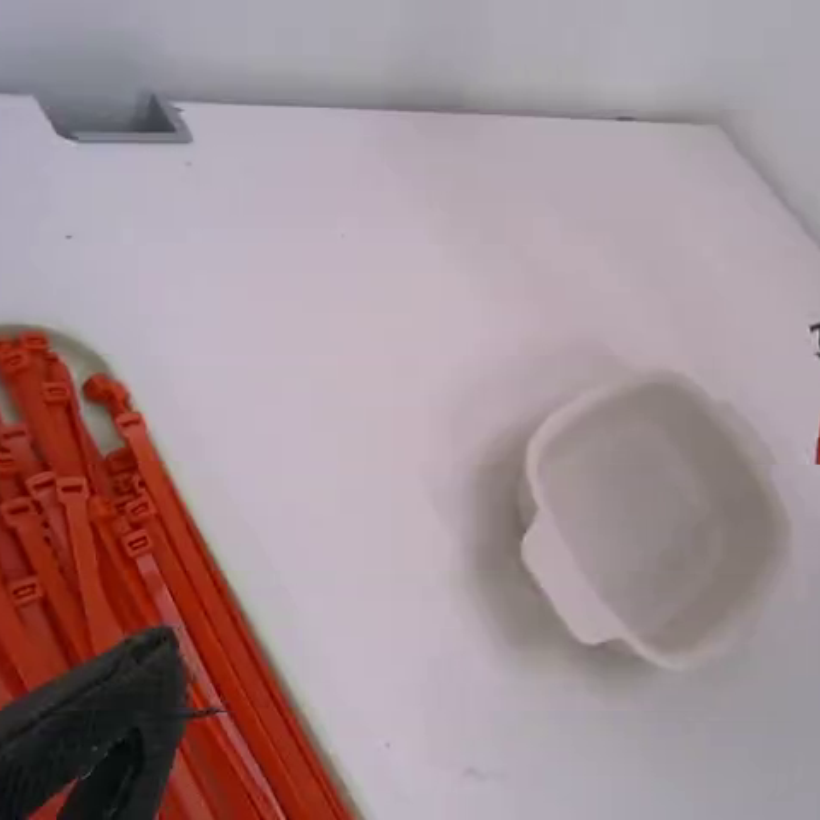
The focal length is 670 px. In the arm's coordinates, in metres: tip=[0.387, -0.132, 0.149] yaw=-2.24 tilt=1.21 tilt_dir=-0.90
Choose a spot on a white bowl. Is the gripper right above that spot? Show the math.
White bowl: pixel (549, 550)
Where the gripper would land: below the image
Gap right in the image ≈ 0.104 m
Gap up in the image ≈ 0.109 m
Image right, in the arm's axes = (cos(yaw), sin(yaw)) = (cos(-2.24), sin(-2.24)) = (-0.620, -0.784)
Image up, in the arm's axes = (-sin(yaw), cos(yaw)) = (0.784, -0.620)
Move = gap right × image right + gap up × image up = 0.104 × (-0.620, -0.784) + 0.109 × (0.784, -0.620) = (0.021, -0.149) m
Goal = tip + move = (0.387, -0.132) + (0.021, -0.149) = (0.408, -0.281) m
Distance to move = √(0.021² + (-0.149)²) = 0.150 m
Lined up (within 0.02 m)? 0.150 ≥ 0.02, so no
